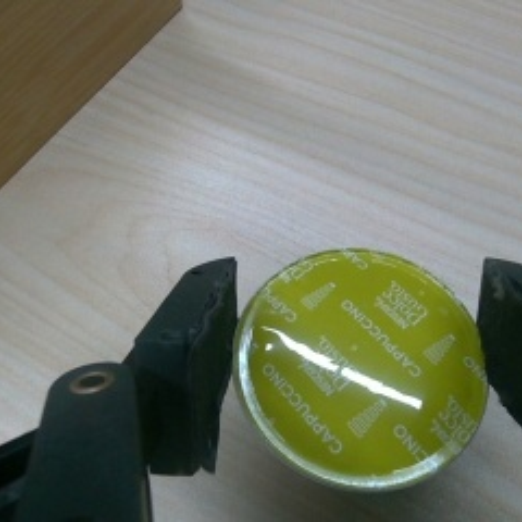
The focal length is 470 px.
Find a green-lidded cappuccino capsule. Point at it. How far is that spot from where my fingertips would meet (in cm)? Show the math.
Where the fingertips would meet: at (354, 288), depth ≈ 11.2 cm
Green-lidded cappuccino capsule: at (359, 379), depth ≈ 8.0 cm
Ahead = object depth - fingertip depth = 8.0 - 11.2 = -3.2 cm
Right of the fingertips ≈ -0.2 cm
Down from the fingertips ≈ 1.4 cm
Total distance = √(ahead² + right² + down²) = √((-3.2)² + (-0.2)² + 1.4²) = 3.5 cm
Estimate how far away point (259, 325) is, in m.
0.09
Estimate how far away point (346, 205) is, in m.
0.16
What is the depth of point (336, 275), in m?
0.09
